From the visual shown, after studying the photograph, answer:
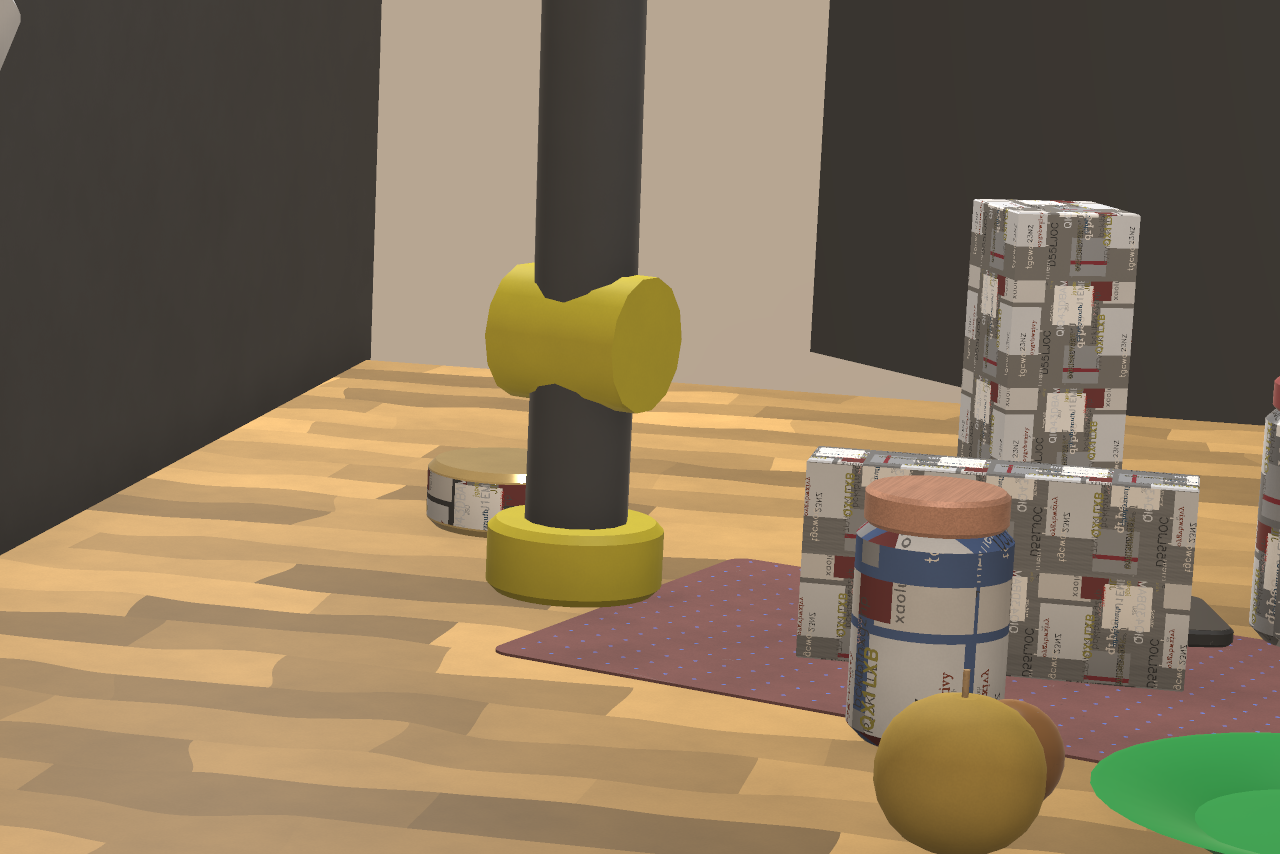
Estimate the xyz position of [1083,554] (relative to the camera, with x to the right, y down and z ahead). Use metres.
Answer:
(0.196, 0.056, 1.354)

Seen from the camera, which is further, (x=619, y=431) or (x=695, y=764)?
(x=619, y=431)

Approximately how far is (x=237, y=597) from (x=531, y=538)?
143mm

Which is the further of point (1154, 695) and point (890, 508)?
point (1154, 695)

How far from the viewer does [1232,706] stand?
133.5 centimetres

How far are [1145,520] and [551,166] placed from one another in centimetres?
32.6

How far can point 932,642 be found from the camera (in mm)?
1222

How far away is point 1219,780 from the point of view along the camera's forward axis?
1193 mm

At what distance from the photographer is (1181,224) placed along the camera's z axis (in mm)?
6133

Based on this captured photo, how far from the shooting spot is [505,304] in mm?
1466

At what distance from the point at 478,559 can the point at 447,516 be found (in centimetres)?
6.4

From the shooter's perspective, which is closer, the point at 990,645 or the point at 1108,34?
the point at 990,645

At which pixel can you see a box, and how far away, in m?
(1048, 332), 1.617 m

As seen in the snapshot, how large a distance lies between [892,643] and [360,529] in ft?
1.534

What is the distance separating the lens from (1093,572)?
53.31 inches

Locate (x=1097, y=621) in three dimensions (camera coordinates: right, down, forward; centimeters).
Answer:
(20.3, 8.6, 135.7)

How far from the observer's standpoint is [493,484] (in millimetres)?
1605

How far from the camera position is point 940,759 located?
3.556 ft
